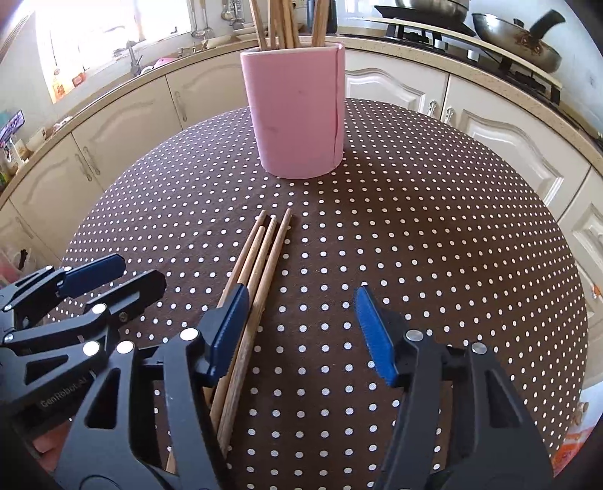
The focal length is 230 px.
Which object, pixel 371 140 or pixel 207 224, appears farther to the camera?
pixel 371 140

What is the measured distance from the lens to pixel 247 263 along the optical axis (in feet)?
0.47

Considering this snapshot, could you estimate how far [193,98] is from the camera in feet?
2.49

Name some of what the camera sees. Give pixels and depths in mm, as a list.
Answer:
- pink cylindrical holder [297,112]: 152 mm

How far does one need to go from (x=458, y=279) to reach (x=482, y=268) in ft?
0.09

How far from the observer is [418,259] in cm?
14.1

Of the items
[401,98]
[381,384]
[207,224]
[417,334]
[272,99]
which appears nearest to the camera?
[417,334]

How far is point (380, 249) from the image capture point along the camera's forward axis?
0.15 meters

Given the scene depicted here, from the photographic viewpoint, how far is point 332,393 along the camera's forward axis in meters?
0.10

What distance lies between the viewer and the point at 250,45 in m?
0.75

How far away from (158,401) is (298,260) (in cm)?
13.0

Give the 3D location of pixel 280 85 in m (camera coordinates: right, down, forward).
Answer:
(-0.016, -0.100, 0.136)

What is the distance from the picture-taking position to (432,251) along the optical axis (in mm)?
143

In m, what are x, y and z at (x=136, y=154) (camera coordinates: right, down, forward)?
(-0.676, -0.312, 0.724)

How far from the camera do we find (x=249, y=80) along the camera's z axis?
143mm

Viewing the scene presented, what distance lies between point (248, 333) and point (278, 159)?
0.451ft

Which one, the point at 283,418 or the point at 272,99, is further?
the point at 272,99

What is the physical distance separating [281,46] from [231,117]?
0.17m
